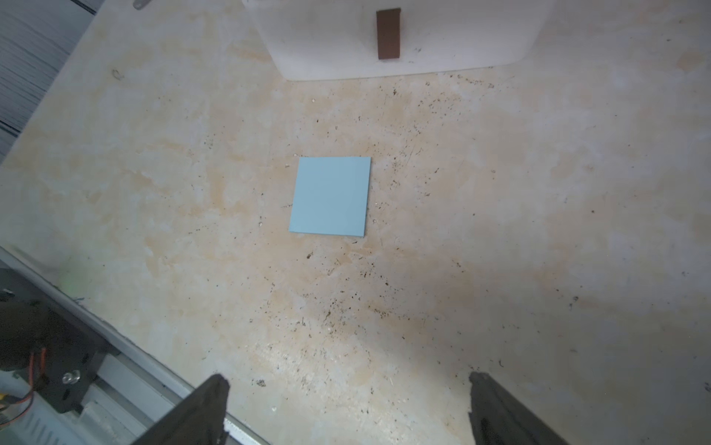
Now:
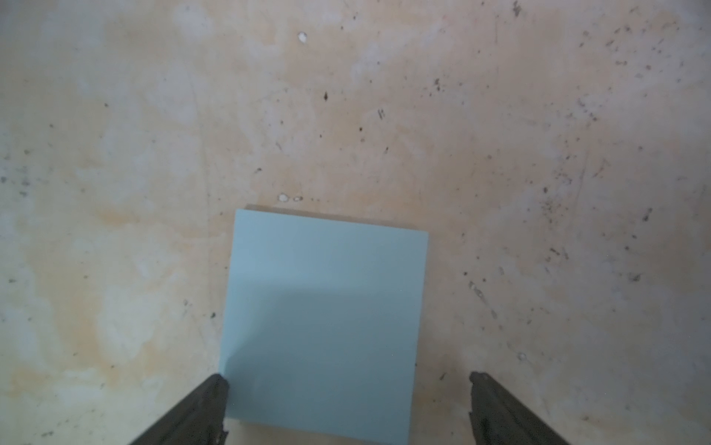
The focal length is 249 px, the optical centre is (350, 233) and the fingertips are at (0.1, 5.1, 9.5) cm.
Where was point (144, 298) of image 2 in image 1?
[240, 186]
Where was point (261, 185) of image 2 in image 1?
[288, 150]
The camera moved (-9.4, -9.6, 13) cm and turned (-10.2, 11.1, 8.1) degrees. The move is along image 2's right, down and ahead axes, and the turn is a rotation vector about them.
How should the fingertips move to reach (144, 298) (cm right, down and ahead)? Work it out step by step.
In image 1: (240, 186)
Lens distortion: small, but non-square pixels can throw off triangulation
Depth ≈ 10.1 cm
Right of the camera = (x - centre x) · depth / focal length = (144 - 350) · 10.1 / 249 = -8.4 cm
Down from the camera = (y - centre y) · depth / focal length = (298 - 233) · 10.1 / 249 = 2.6 cm
From the fingertips = (right, down, depth) - fingertips = (-8.4, 2.6, 10.1) - (0.1, 5.1, 9.5) = (-8.5, -2.5, 0.6) cm
Would closing now pinch that exact spot? no
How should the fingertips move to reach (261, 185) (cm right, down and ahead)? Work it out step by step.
In image 1: (288, 150)
Lens distortion: small, but non-square pixels can throw off triangulation
Depth ≈ 10.3 cm
Right of the camera ≈ -3.7 cm
Down from the camera ≈ -1.8 cm
From the fingertips = (right, down, depth) - fingertips = (-3.7, -1.8, 10.3) - (0.1, 5.1, 9.5) = (-3.8, -6.9, 0.8) cm
Would closing now pinch that exact spot? no
